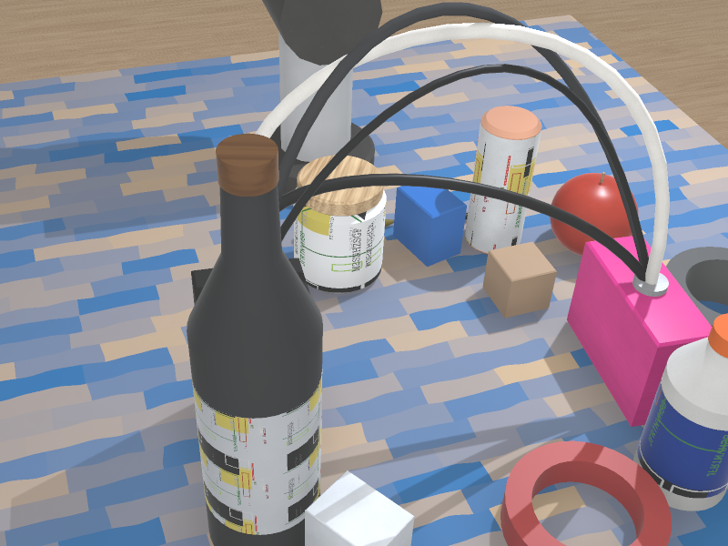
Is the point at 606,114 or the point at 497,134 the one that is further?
the point at 606,114

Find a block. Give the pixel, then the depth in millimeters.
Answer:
[429, 222], 832 millimeters

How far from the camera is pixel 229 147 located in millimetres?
453

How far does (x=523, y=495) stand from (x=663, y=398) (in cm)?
11.6

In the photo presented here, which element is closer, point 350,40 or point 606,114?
point 350,40

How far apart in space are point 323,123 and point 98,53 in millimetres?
1771

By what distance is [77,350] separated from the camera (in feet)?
2.507

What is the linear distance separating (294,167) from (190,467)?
34.7 centimetres

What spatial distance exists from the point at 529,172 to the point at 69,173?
0.465 metres

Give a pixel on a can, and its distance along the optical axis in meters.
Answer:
(502, 169), 0.816 meters

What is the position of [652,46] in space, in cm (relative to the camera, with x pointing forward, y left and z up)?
(264.5, -81.5, 63.8)

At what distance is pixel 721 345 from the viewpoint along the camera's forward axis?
595 mm

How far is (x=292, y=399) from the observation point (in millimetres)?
521

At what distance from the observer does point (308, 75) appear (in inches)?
34.16

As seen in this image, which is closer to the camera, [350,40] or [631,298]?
[631,298]

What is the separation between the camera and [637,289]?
711mm

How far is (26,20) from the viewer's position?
261.4cm

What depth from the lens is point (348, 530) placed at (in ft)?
1.918

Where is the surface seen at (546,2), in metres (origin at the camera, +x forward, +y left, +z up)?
(2.849, -0.554, 0.823)
